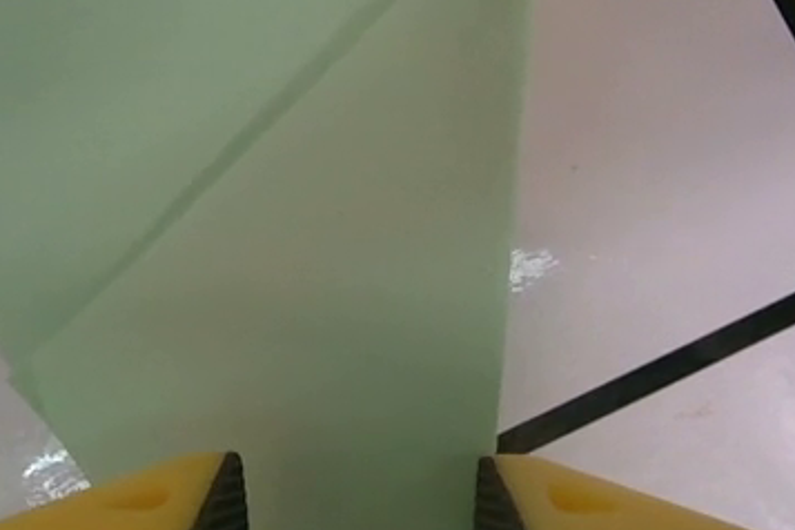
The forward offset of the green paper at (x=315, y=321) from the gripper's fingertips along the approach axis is 3 cm.
